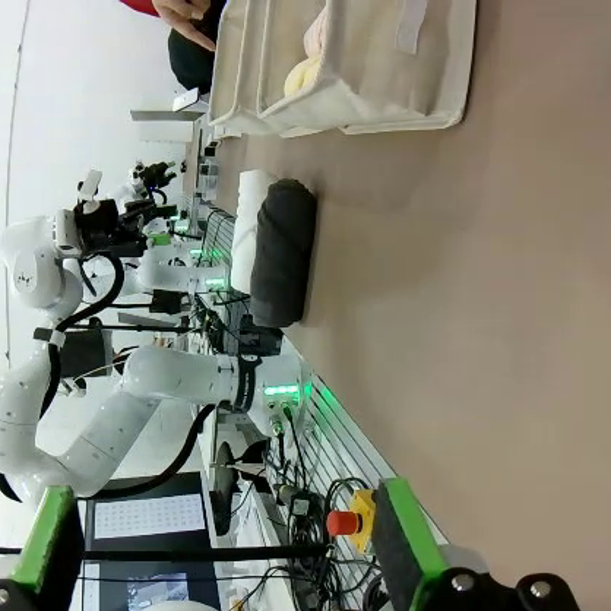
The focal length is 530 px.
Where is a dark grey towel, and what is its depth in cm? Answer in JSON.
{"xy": [288, 211], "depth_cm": 70.4}
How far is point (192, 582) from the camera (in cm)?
126.8
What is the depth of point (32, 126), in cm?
428.9
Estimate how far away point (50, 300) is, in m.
0.944
